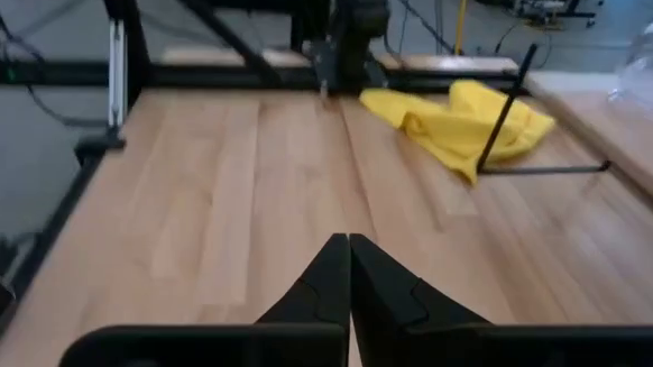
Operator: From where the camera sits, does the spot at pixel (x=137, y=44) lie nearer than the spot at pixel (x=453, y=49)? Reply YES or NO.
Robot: YES
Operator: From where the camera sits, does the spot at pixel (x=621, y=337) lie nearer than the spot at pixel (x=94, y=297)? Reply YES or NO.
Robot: YES
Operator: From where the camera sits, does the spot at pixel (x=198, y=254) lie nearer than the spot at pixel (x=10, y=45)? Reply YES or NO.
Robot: YES
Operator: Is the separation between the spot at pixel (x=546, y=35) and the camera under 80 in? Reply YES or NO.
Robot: NO
